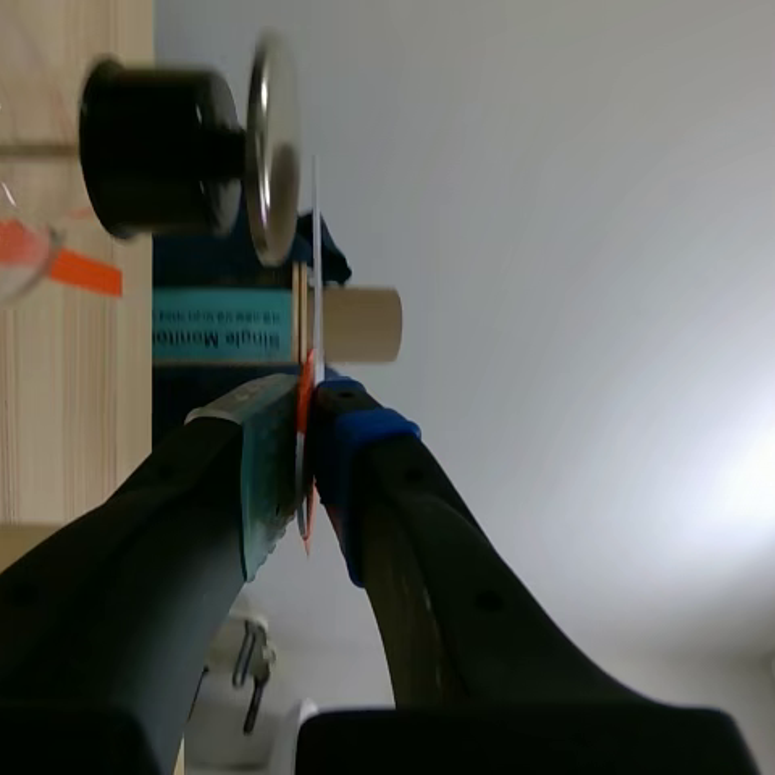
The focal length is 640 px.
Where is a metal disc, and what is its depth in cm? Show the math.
Position in the image: (273, 120)
Opposite edges: (272, 34), (272, 265)
Size in the image = 265 - 34 = 231 px
Real size ≈ 4.6 cm
Distance from the camera = focal length * real size / size in the image = 640 * 4.6 / 231 = 12.7 cm
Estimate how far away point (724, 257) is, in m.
1.053
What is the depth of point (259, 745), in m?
2.309
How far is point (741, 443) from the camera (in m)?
1.412
